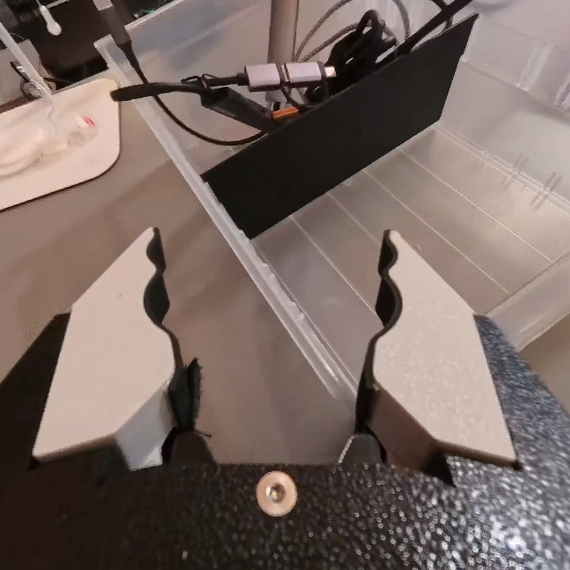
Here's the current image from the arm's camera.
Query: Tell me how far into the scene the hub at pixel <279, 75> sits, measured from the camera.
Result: The estimated depth of the hub at pixel <279, 75> from the camera is 19.1cm.
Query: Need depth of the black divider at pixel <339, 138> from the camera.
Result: The black divider at pixel <339, 138> is at a depth of 21.4cm.
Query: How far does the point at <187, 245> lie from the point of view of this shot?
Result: From the viewpoint of this photo, the point at <187, 245> is 25.8cm away.
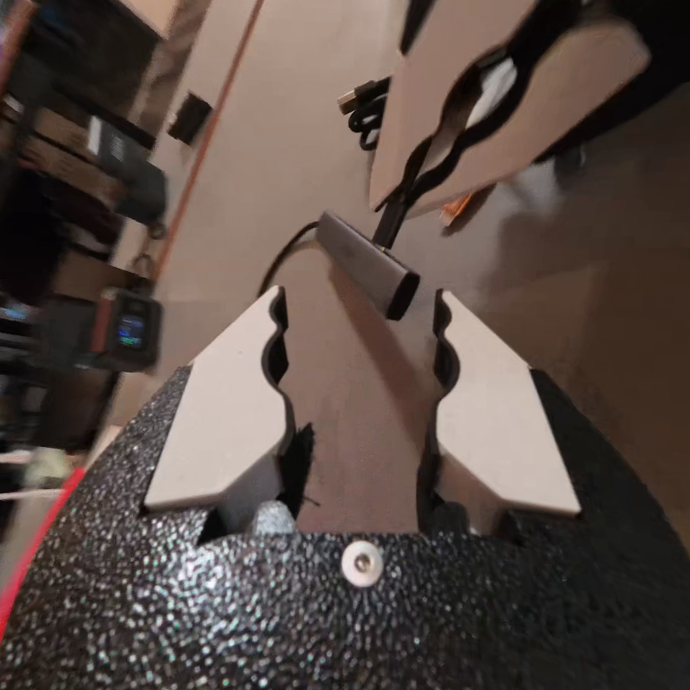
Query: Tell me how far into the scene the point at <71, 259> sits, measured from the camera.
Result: The estimated depth of the point at <71, 259> from the camera is 44.8cm.
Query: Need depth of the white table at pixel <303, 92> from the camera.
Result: The white table at pixel <303, 92> is at a depth of 30.6cm.
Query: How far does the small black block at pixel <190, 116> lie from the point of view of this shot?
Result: From the viewpoint of this photo, the small black block at pixel <190, 116> is 41.6cm away.
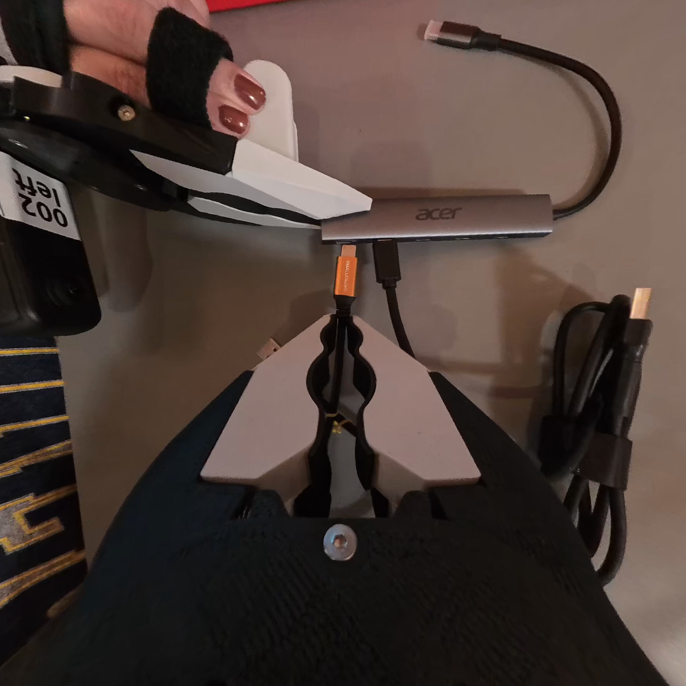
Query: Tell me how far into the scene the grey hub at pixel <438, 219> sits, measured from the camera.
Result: The estimated depth of the grey hub at pixel <438, 219> from the camera is 14.8cm.
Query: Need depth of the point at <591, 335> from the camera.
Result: The point at <591, 335> is at a depth of 14.9cm.
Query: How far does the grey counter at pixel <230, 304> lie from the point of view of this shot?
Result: From the viewpoint of this photo, the grey counter at pixel <230, 304> is 18.2cm away.
